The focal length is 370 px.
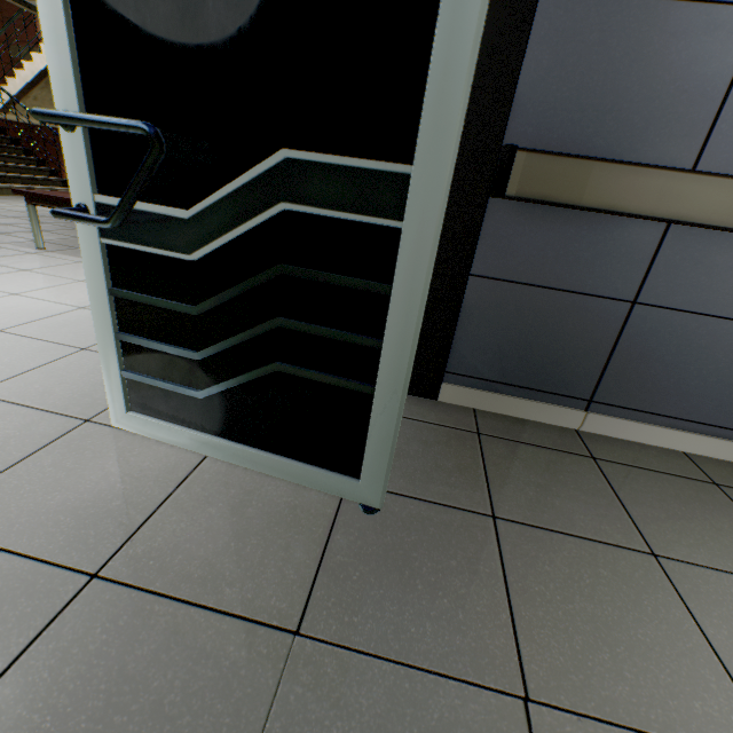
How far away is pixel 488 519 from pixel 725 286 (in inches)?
54.2

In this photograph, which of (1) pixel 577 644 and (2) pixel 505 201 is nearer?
(1) pixel 577 644

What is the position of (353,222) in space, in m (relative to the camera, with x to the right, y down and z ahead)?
(-0.03, -0.34, 0.87)

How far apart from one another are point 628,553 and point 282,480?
3.69ft

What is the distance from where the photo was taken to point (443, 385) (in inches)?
73.1

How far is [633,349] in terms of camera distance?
5.41 ft

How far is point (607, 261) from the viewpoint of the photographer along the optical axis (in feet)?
5.03

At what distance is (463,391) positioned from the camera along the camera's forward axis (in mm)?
1852

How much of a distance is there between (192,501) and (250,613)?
15.8 inches

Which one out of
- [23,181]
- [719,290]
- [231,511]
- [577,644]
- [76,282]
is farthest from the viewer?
[23,181]

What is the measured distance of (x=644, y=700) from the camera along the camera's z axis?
0.79 m

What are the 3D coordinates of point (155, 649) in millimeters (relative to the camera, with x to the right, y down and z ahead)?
(-432, 580, 750)

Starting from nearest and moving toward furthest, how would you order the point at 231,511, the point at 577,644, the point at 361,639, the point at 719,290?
1. the point at 361,639
2. the point at 577,644
3. the point at 231,511
4. the point at 719,290

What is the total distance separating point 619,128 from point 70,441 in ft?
7.42

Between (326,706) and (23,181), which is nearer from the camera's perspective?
(326,706)

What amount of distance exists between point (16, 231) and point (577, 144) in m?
5.61

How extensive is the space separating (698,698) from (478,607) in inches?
18.9

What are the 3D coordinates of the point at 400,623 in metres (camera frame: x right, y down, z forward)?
(0.08, 0.61, 0.86)

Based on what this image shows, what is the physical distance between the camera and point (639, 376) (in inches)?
66.6

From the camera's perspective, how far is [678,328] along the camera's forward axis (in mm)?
1583

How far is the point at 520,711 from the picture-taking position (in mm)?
740

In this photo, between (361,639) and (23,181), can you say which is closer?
(361,639)

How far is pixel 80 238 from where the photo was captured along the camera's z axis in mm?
1071
